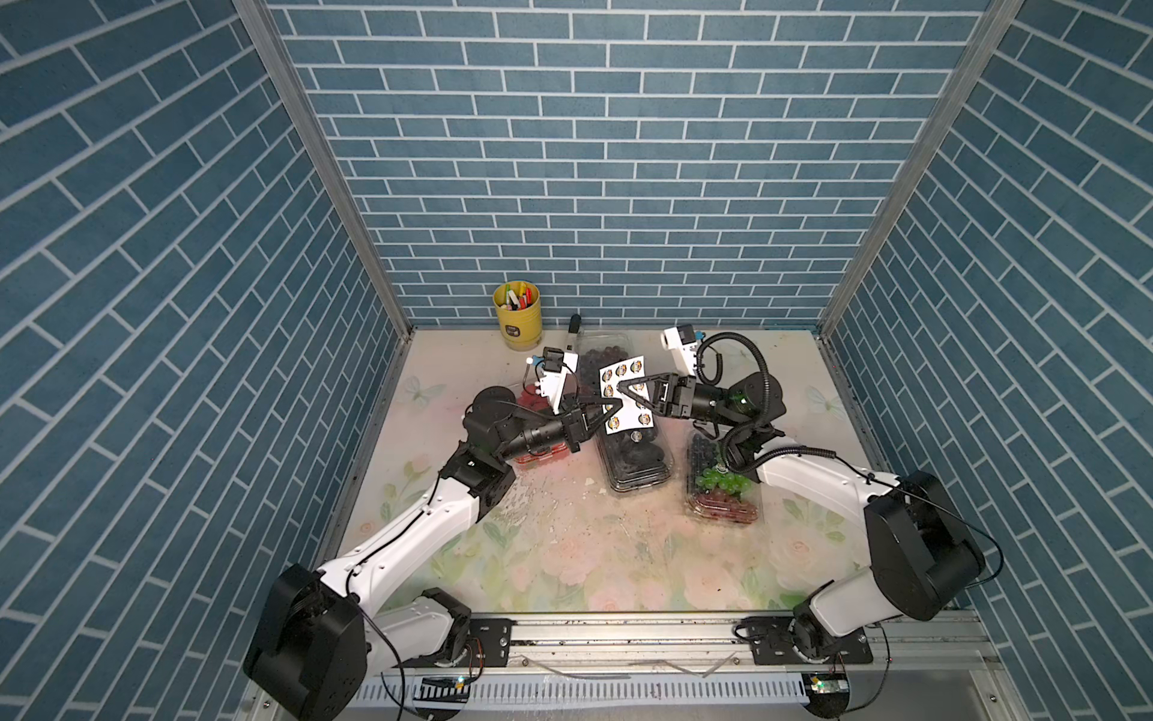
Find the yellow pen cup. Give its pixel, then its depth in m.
(517, 303), 1.104 m
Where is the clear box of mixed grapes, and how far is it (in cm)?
(712, 491), 87.7 cm
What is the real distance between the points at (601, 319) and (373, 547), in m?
0.896
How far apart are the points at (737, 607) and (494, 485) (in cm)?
51.7
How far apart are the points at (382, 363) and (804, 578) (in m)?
1.098
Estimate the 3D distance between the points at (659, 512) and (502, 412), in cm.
48.4
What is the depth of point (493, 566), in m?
0.838
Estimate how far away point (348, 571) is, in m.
0.435
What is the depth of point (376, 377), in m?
1.131
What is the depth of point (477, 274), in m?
1.135
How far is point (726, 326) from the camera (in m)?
1.283
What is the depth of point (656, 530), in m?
0.879
